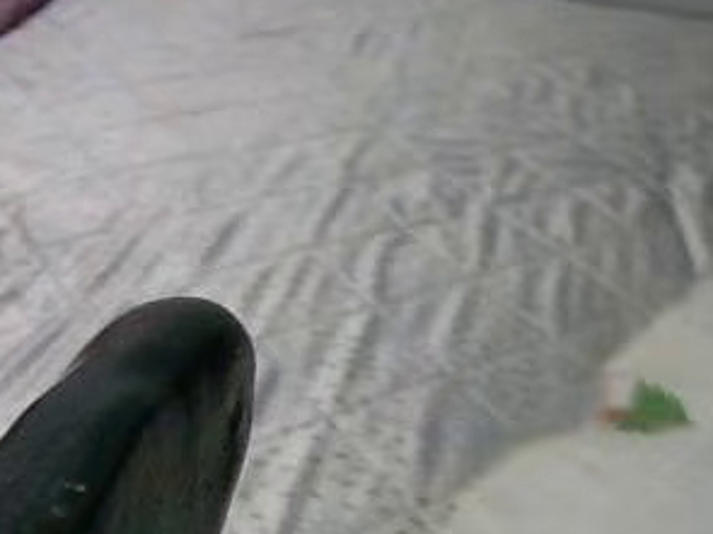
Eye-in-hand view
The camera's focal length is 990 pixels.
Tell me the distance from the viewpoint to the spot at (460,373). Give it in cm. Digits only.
71.5
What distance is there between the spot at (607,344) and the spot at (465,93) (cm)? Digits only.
48.2
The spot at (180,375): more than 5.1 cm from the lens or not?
Yes.
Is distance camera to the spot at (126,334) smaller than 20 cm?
Yes.
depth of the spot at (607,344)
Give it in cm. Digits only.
75.0
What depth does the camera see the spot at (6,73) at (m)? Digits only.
1.127
